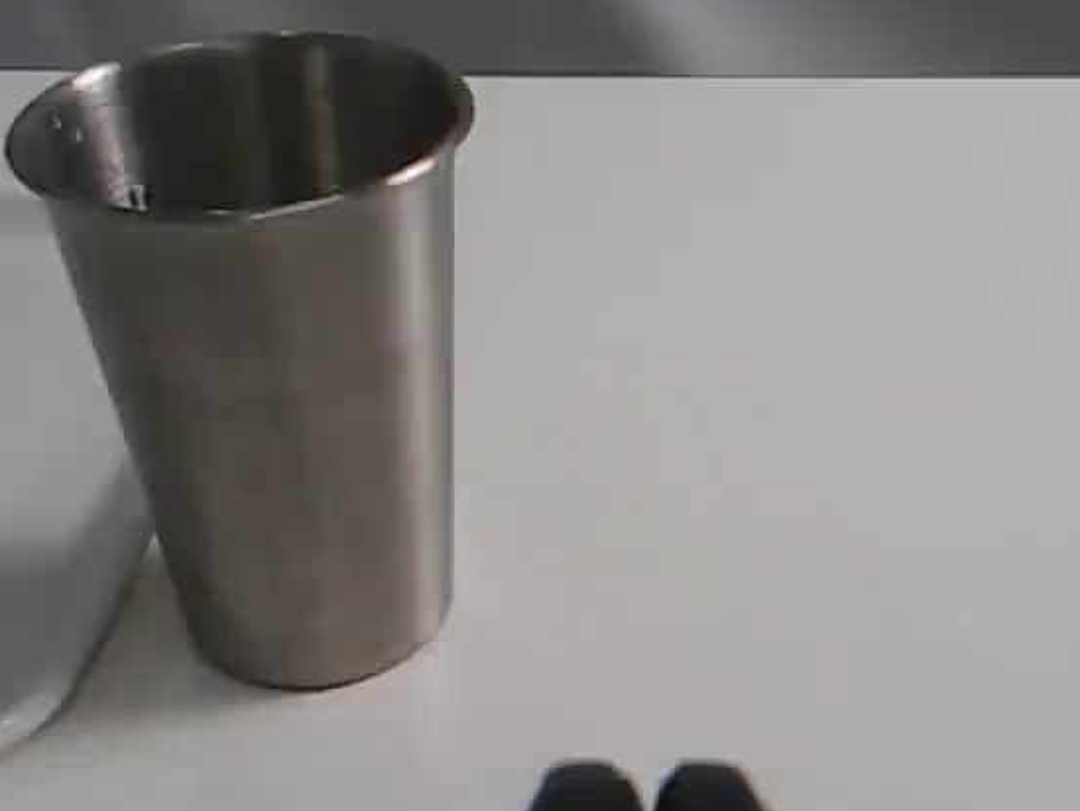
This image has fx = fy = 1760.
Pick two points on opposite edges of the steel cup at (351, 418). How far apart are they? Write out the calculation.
Actual span ~ 13.9 cm
Edges: (205, 41), (435, 634)
Apparent span = sqrt((435 - 205)**2 + (634 - 41)**2) = 636 px
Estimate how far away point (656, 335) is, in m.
0.523
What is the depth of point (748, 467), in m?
0.463
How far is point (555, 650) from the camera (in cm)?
40.1
